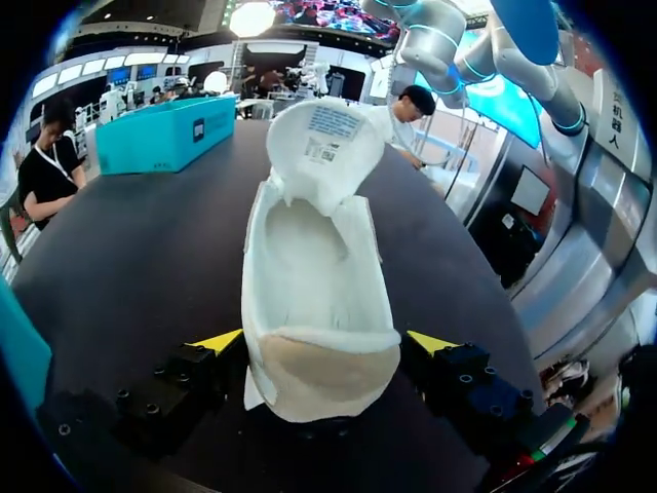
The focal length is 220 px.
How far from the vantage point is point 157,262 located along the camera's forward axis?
0.199 metres

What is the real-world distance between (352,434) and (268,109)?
273.8 centimetres

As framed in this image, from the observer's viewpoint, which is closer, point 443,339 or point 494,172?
point 443,339

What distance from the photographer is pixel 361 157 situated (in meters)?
0.135

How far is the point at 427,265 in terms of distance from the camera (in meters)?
0.295

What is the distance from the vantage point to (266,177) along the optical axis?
1.299 ft

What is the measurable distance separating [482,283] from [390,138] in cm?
123.7

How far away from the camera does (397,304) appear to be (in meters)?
0.233

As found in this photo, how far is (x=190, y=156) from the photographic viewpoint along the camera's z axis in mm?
392

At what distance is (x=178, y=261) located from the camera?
0.209 m

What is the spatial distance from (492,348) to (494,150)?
1894 mm

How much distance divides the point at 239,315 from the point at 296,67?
159.63 inches

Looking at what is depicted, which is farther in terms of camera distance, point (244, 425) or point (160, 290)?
point (160, 290)

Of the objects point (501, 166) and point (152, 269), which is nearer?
point (152, 269)

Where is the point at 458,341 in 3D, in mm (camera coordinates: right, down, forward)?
(155, 106, 206)

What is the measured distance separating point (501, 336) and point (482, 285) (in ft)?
0.325

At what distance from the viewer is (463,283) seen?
0.925 ft

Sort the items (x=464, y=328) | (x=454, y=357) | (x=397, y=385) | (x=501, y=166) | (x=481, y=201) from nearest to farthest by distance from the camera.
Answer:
1. (x=454, y=357)
2. (x=397, y=385)
3. (x=464, y=328)
4. (x=501, y=166)
5. (x=481, y=201)

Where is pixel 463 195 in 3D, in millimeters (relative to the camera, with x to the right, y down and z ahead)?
(1253, -511, 1659)

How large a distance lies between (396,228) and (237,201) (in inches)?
10.31

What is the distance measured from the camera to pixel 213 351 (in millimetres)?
67

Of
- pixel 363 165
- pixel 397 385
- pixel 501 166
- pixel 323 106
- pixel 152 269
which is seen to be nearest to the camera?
pixel 323 106

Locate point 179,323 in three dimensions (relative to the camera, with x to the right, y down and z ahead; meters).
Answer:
(-0.137, 0.066, 0.160)
